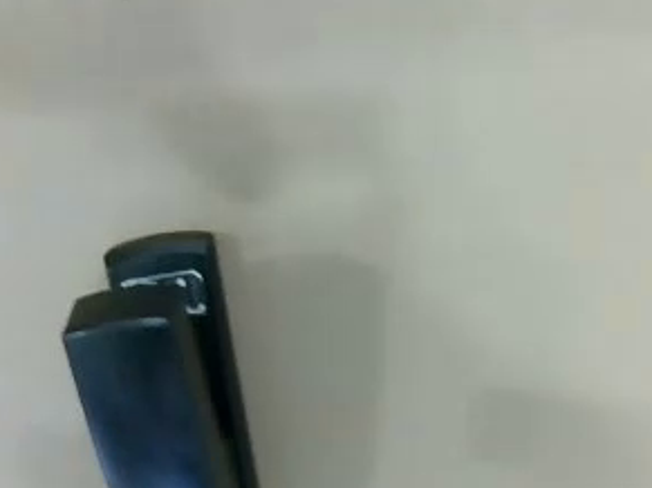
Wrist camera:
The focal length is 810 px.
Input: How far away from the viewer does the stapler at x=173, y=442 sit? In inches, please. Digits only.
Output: 7
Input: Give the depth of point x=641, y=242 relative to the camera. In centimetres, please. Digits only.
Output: 24
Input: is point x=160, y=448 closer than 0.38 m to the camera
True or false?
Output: True.
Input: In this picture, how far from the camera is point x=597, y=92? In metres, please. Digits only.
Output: 0.23
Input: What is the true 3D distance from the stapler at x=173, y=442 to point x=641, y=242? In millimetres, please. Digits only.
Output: 149
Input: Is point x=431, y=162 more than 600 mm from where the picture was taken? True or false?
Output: False.
